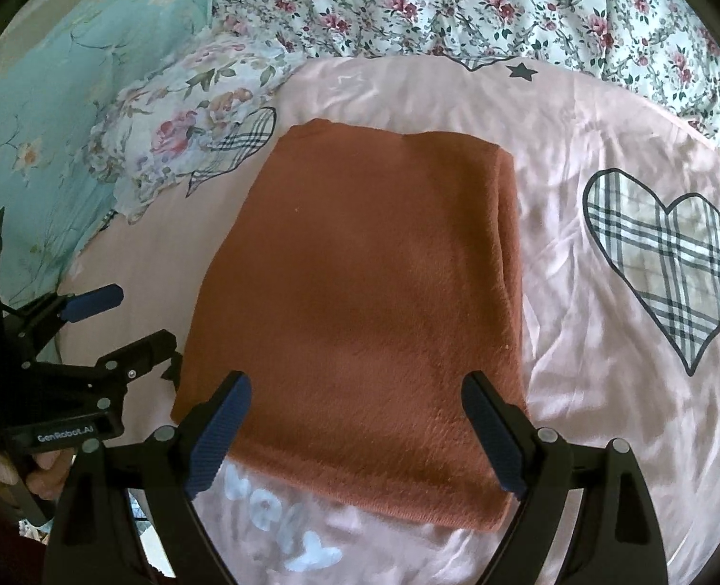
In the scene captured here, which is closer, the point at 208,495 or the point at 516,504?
the point at 516,504

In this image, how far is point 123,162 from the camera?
1.182 ft

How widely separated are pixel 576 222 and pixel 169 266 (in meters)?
0.40

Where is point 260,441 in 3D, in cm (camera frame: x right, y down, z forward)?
(-5.8, 8.7, 14.8)

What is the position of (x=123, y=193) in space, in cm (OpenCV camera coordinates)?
(-41.9, -17.8, 37.2)

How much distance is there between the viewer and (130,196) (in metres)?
0.37

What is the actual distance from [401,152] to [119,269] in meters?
0.37

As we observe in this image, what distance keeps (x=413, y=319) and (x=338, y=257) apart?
66 millimetres

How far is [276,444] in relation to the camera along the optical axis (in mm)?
145

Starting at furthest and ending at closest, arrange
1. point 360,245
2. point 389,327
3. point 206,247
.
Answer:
point 206,247 > point 360,245 > point 389,327

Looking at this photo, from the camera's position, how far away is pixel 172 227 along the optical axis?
0.998ft

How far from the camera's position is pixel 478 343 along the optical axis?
0.450ft

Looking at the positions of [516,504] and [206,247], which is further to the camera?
[206,247]

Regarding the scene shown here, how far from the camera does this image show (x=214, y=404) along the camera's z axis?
82 millimetres

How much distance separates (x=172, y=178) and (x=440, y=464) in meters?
0.54

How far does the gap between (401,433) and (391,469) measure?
19 millimetres

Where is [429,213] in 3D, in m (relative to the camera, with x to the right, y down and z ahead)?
(0.045, -0.052, 0.183)

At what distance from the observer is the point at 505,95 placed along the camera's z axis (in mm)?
244

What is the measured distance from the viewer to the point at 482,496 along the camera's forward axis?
0.11m

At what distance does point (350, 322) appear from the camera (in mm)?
165

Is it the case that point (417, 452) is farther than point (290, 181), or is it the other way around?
point (290, 181)

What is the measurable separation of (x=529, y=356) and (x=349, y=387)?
113 millimetres

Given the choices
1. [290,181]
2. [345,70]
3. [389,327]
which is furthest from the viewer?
[345,70]
